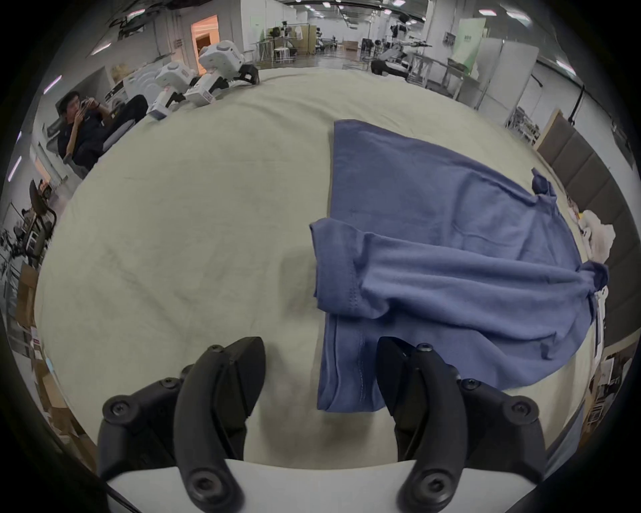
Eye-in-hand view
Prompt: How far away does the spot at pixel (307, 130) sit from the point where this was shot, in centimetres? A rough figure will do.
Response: Roughly 23 centimetres.

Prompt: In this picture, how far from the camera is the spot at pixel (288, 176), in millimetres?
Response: Roughly 180 millimetres.

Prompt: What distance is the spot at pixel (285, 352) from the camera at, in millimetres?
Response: Roughly 115 millimetres.

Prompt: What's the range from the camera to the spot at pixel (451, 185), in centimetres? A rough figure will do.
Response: Roughly 20 centimetres.

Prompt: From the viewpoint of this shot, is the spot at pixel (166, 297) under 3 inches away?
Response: No.

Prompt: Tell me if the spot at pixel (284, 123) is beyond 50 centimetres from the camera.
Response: No.

